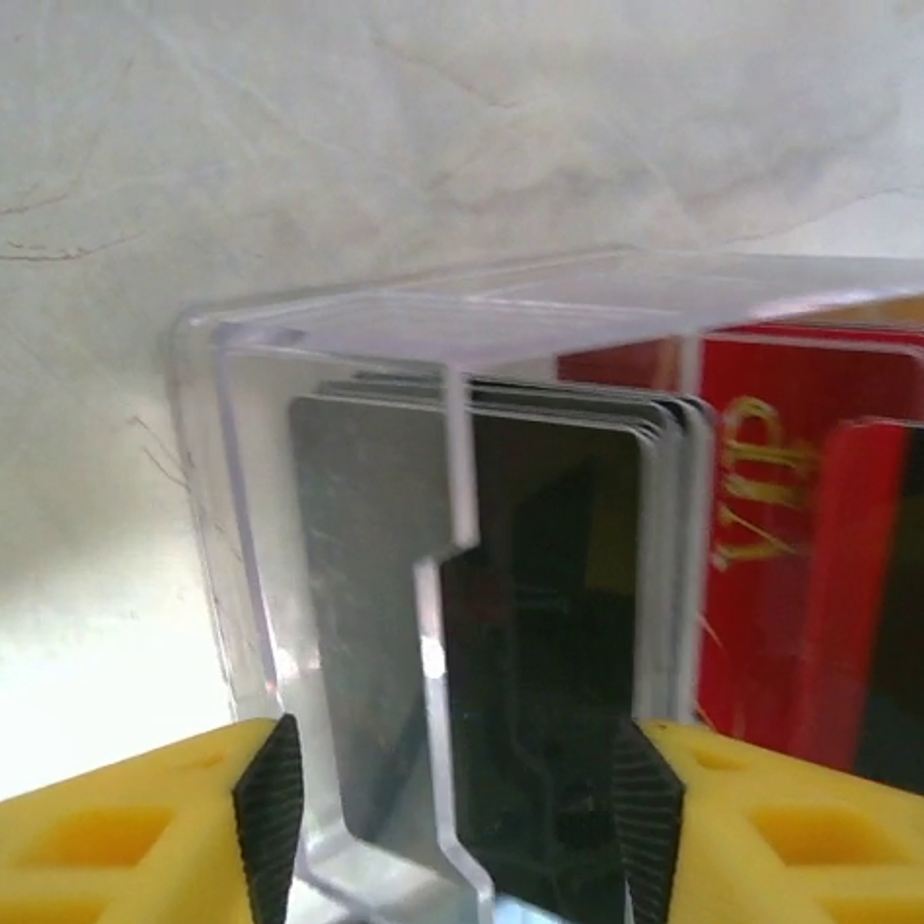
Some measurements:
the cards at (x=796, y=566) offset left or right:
right: 0.053 meters
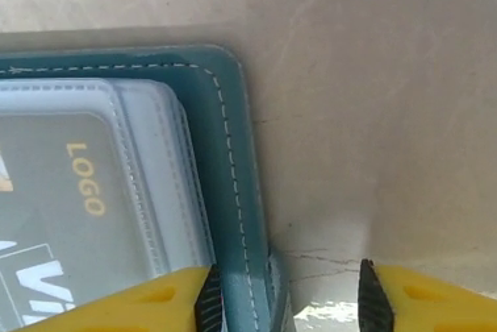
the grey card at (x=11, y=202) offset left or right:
left: 0.053 meters
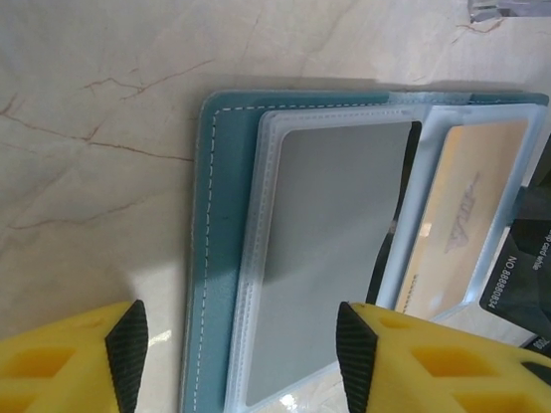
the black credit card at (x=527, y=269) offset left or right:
right: 0.124 meters
